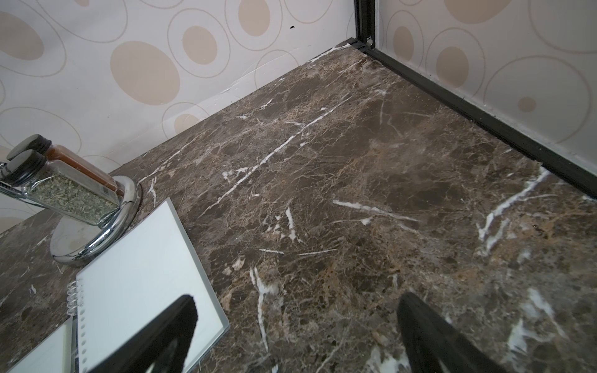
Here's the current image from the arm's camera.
> how much further does the gripper need to advance to be level with the large lined notebook at (148,269)
Answer in a sentence.
Looking down the gripper's axis, the fingertips are behind the large lined notebook at (148,269) by 12.4 centimetres.
> side-to-side offset of the large lined notebook at (148,269) from fingertips
Answer in a sentence.
The TCP must translate sideways to align with the large lined notebook at (148,269), by 18.6 centimetres left.
